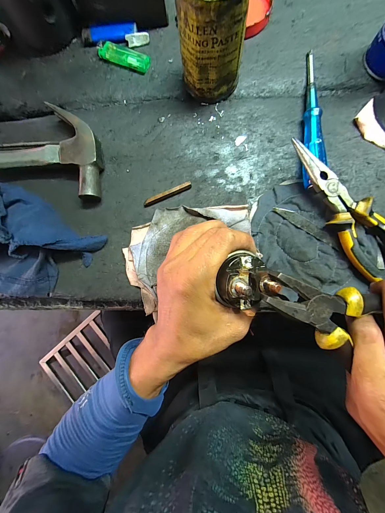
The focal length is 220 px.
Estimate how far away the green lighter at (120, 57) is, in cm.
31.4
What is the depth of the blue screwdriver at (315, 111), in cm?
28.1
